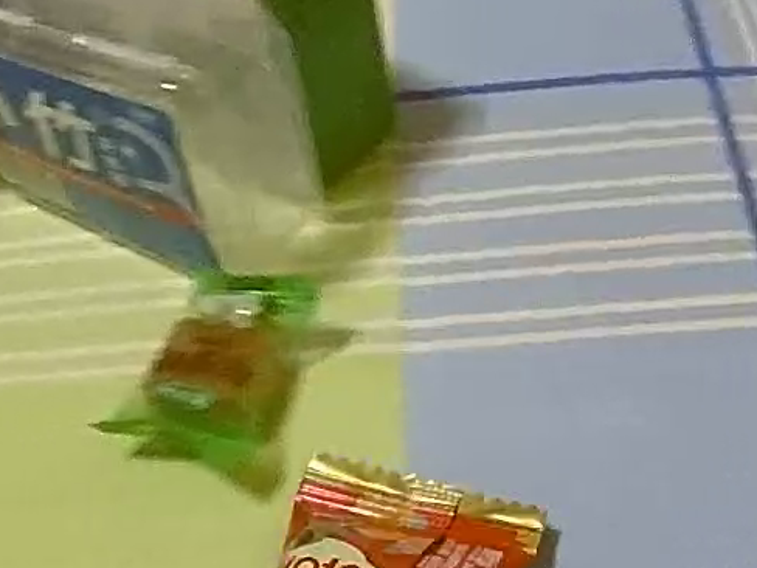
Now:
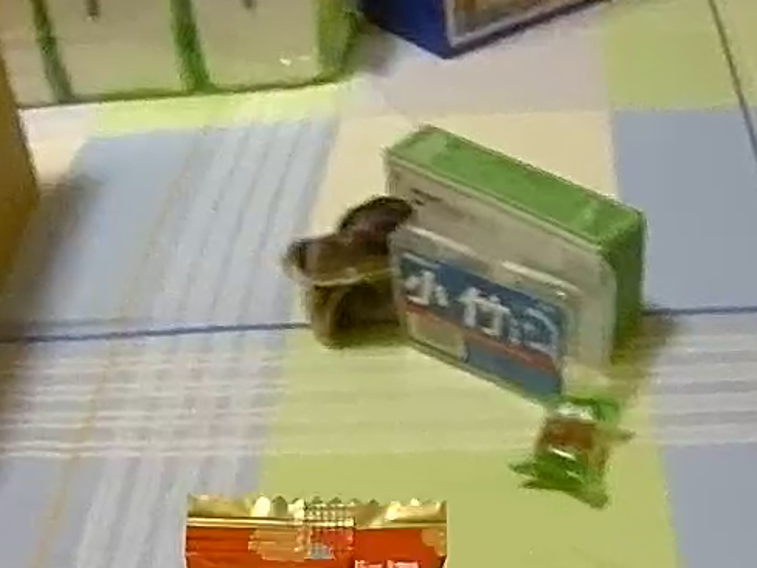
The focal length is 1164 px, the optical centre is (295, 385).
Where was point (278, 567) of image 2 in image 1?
moved
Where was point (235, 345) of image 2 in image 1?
out of view
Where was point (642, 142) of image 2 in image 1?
out of view
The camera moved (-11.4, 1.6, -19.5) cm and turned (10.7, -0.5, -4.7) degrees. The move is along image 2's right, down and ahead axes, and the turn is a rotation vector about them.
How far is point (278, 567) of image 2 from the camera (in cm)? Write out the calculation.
Same point in image 1: it moved, so can't triangulate
Depth ≈ 15.4 cm
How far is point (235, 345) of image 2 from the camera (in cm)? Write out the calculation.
Same point in image 1: out of view, so can't triangulate
Depth ≈ 49.8 cm
